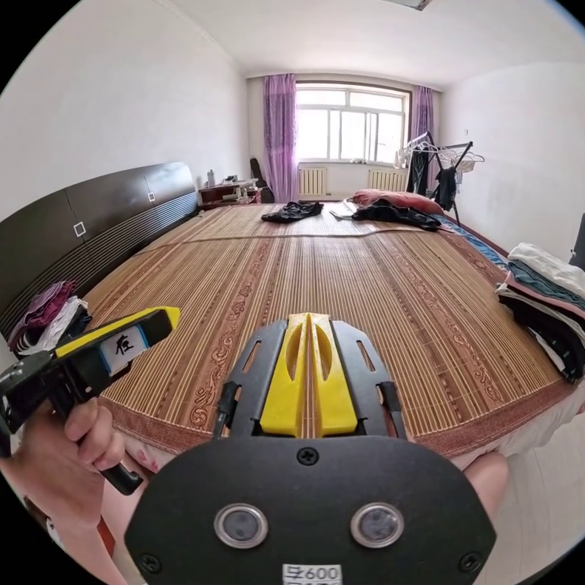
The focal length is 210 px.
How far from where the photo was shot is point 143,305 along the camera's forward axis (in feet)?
2.80

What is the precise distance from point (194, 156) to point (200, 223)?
4.861ft

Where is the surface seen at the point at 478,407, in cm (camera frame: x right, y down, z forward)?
(47.0, 30.2, 35.1)

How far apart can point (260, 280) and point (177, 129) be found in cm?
262.2

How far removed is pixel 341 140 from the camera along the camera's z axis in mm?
4431

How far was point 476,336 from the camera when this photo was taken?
0.52m

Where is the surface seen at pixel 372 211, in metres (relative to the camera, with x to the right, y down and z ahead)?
(0.636, -0.658, 1.522)

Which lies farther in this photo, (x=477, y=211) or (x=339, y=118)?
(x=339, y=118)

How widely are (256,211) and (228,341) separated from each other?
67.64 inches

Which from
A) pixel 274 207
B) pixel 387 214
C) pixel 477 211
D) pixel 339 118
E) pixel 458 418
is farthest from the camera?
pixel 339 118

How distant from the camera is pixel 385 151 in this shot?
4.43 meters

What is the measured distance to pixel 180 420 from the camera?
44.0 cm

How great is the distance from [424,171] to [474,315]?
11.523ft

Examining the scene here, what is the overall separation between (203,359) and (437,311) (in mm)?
831

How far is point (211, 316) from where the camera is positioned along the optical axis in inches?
30.11

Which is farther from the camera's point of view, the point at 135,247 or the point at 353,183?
the point at 353,183

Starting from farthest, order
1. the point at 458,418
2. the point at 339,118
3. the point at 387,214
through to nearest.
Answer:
the point at 339,118, the point at 387,214, the point at 458,418

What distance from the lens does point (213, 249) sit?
1.30 metres

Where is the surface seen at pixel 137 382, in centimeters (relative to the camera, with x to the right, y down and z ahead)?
(-49.5, 28.2, 52.5)

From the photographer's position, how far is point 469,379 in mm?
418

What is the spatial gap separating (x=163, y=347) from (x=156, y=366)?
0.09m

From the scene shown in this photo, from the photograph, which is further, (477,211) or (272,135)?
(272,135)

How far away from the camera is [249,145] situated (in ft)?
14.62
